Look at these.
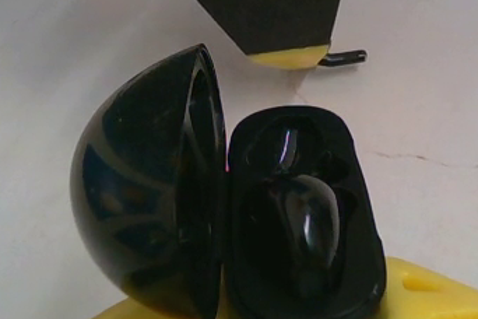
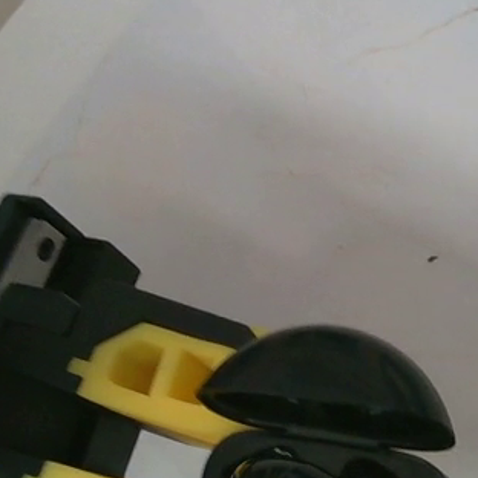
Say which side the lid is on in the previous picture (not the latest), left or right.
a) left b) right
a
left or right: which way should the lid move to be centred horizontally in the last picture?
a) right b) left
b
